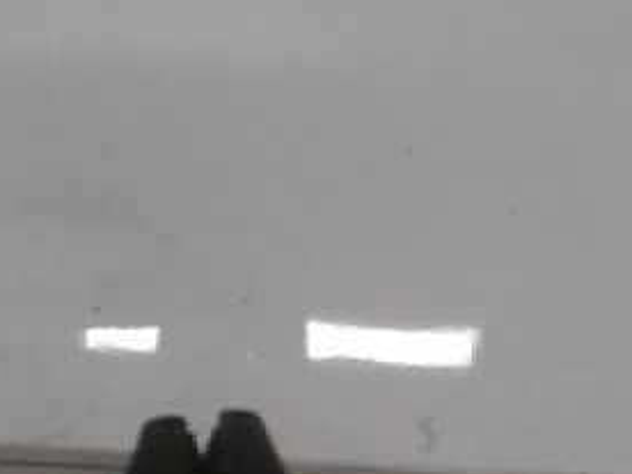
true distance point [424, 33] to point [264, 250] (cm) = 4
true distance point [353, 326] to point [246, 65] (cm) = 4
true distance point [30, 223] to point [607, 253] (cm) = 9
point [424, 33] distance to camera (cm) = 17
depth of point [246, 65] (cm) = 17
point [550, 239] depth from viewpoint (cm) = 17
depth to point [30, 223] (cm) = 17
